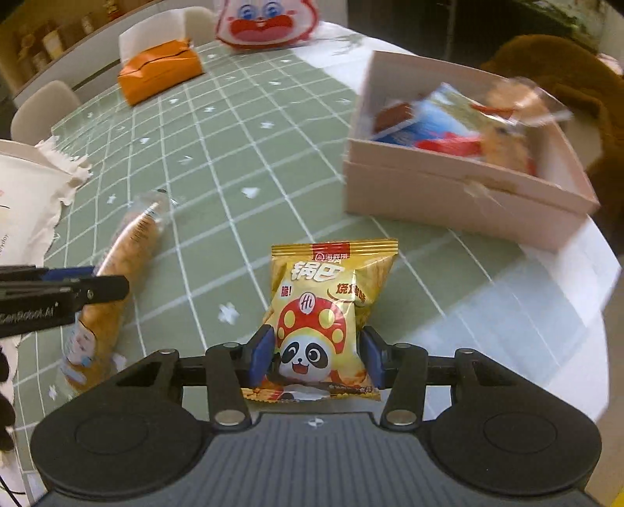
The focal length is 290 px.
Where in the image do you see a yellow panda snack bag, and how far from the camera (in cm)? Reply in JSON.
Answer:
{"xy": [325, 315], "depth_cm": 12.3}

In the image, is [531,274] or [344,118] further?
[344,118]

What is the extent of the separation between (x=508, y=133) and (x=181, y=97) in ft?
1.499

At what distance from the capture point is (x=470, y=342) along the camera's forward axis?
0.550 feet

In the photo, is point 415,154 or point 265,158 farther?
point 265,158

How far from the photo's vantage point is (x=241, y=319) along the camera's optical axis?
19.1 cm

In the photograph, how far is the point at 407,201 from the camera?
200 millimetres

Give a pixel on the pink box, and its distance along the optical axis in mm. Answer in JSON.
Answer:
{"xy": [449, 195], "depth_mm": 184}

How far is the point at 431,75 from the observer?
26.3 cm

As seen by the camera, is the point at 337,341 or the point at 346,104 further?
the point at 346,104

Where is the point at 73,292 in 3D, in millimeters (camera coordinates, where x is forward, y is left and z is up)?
(132, 147, -18)

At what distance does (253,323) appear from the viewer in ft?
0.621

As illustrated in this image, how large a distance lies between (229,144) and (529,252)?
0.313m

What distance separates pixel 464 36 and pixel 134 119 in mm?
2276

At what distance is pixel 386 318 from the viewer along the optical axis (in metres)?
0.182

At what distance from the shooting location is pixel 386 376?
0.298 ft

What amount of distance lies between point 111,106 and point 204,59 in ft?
0.740

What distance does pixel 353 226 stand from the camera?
220 mm

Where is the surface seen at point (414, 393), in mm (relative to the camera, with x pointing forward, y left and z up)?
(66, -25, -33)
